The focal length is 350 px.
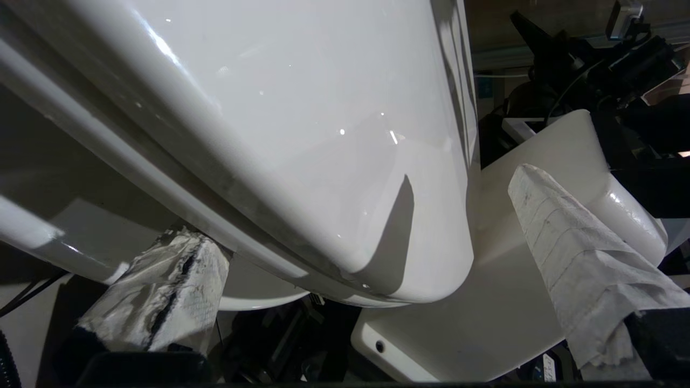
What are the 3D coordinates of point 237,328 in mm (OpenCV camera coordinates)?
(-147, 177, 475)

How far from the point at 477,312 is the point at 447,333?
0.127ft

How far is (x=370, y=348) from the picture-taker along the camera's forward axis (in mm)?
334

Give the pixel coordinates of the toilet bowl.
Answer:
[302, 161]

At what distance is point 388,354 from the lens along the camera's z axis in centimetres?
33.8

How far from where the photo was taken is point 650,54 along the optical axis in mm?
503

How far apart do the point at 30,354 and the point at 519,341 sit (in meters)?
0.569

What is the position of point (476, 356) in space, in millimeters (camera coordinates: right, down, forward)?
(120, 145, 320)

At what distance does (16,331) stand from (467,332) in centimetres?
53.3

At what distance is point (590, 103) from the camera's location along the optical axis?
54.1 centimetres

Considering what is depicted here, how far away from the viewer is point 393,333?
1.108ft

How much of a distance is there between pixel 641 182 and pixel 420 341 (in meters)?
0.218

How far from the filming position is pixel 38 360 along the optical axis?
1.459ft

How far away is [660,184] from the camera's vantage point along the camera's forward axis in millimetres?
224

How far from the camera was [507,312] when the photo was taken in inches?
11.19
